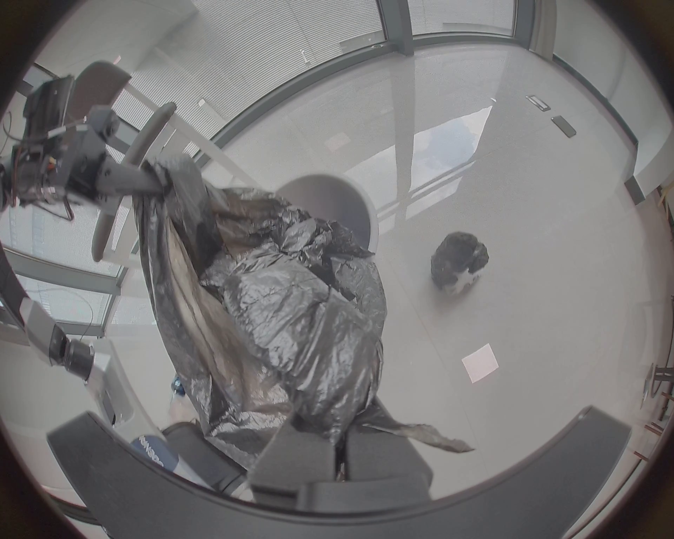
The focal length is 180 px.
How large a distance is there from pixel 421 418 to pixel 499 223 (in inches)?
21.78

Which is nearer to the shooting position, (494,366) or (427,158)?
(494,366)

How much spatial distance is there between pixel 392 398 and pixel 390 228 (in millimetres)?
444

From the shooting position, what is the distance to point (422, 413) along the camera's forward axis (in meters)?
0.359

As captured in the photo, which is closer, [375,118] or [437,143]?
[437,143]

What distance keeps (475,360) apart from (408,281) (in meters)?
0.265

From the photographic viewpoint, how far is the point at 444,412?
34.2 centimetres

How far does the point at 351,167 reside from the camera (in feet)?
1.778

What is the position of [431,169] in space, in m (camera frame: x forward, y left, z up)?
(0.462, -0.284, 0.301)

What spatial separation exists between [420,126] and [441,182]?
0.828 ft

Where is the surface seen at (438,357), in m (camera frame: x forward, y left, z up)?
(0.379, -0.246, -0.211)

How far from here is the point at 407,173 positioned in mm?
483

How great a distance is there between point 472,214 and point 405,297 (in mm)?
293

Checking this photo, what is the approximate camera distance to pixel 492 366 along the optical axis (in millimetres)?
329

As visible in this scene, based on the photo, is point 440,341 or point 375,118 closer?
point 440,341

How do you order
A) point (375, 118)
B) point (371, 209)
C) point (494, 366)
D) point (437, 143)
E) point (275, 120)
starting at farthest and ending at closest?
1. point (275, 120)
2. point (375, 118)
3. point (437, 143)
4. point (494, 366)
5. point (371, 209)

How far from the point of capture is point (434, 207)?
0.445m

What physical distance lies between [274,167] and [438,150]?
1.973ft

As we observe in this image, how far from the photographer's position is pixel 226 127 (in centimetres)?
74.6

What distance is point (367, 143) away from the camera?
543 millimetres

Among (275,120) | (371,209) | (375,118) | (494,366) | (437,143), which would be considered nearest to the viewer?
(371,209)

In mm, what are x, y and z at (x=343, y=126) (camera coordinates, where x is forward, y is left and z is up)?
(590, -27, 556)

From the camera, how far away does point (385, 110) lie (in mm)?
550
